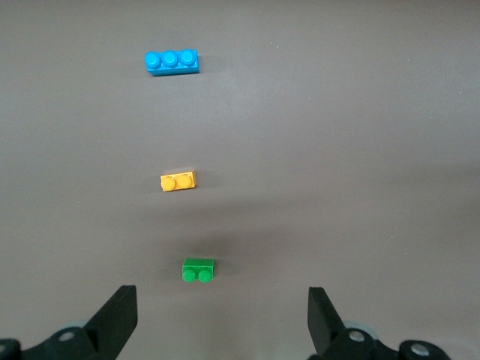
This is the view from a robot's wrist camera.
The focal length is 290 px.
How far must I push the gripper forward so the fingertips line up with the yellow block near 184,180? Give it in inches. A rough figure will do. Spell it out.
Sixteen inches.

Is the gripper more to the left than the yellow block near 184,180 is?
No.

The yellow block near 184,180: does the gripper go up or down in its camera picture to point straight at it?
Up.

